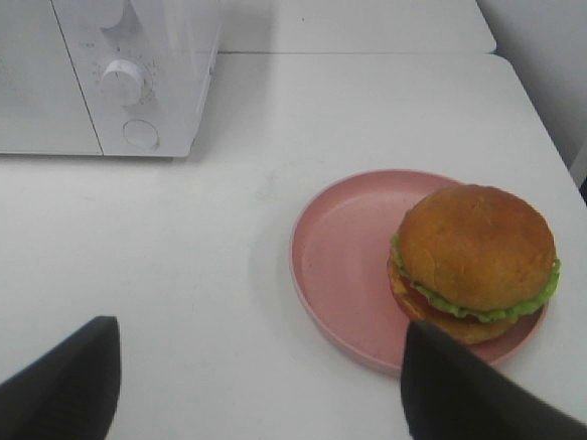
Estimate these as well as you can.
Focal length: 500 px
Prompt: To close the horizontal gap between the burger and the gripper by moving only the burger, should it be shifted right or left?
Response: Left

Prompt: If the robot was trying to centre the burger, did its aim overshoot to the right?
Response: No

